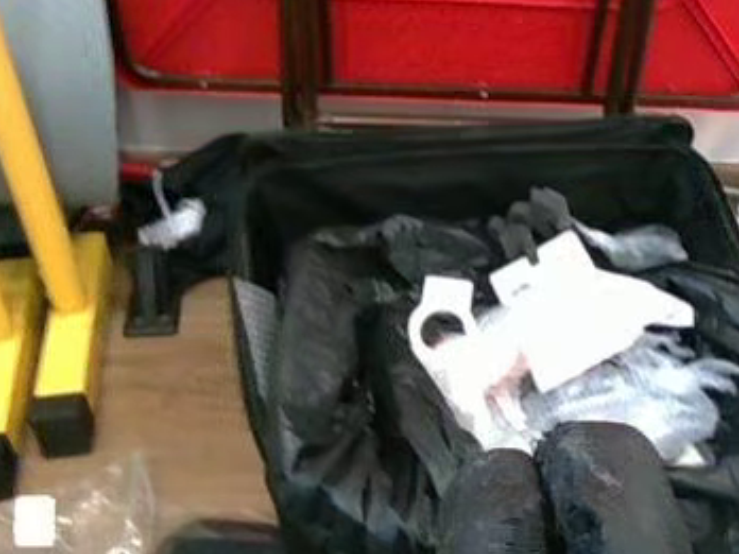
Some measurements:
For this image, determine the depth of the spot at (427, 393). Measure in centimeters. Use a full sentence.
In camera coordinates, the spot at (427, 393) has a depth of 71.2 cm.
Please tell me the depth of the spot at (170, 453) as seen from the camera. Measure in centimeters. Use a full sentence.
Seen from the camera, the spot at (170, 453) lies at a depth of 95.3 cm.
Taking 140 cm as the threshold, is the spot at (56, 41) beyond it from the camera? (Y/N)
N
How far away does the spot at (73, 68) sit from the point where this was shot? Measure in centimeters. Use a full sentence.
The depth of the spot at (73, 68) is 93.7 cm.
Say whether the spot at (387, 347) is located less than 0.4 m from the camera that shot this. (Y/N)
N
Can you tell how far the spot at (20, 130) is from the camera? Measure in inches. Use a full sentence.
The spot at (20, 130) appears at a camera distance of 35.3 in.
